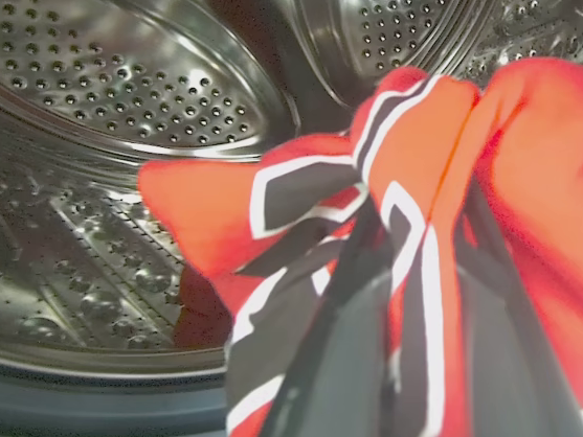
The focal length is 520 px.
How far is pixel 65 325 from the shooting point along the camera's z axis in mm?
278

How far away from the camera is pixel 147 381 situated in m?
0.271

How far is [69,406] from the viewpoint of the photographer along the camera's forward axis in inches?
9.52

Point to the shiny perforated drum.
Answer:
(81, 51)

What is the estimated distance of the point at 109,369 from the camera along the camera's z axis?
26.8cm

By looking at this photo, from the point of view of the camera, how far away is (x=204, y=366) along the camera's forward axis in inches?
11.23

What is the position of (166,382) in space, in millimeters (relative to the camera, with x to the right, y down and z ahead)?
(-55, 75, 274)

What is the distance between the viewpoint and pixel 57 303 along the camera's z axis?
0.286 meters

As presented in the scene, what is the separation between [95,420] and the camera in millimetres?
244

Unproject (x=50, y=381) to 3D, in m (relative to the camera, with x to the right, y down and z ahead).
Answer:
(-0.093, 0.064, 0.247)

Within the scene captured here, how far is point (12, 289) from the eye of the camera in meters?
0.275
